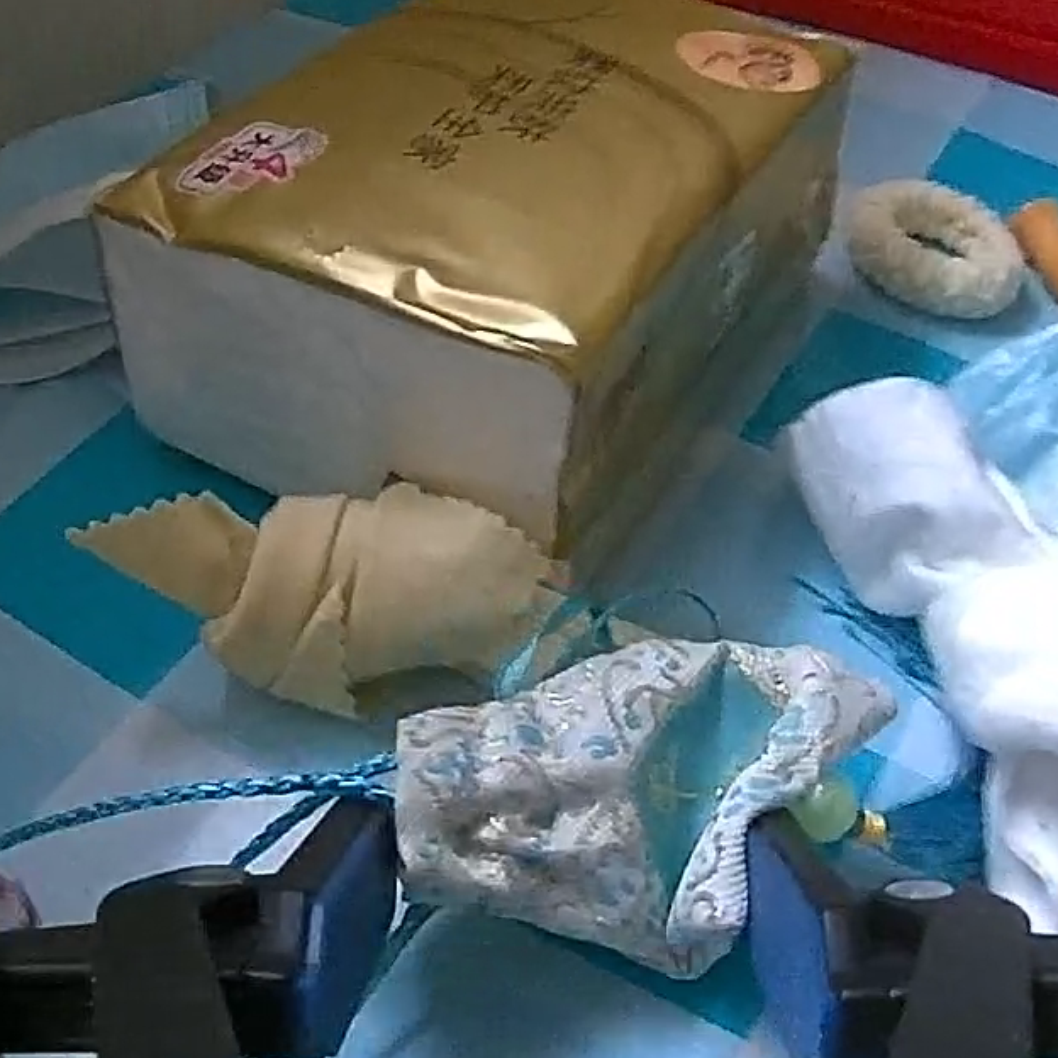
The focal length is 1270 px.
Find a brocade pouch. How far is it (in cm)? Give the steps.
Location: (631, 790)
Endpoints: (581, 943), (671, 637)
Span in the image = sqrt((671 - 581)^2 + (943 - 637)^2) = 319 px
Real span ≈ 3.8 cm
Distance = focal length * real span / span in the image = 1270 * 3.8 / 319 = 15.1 cm
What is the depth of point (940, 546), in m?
0.205
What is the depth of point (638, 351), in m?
0.199
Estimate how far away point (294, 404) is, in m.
0.211
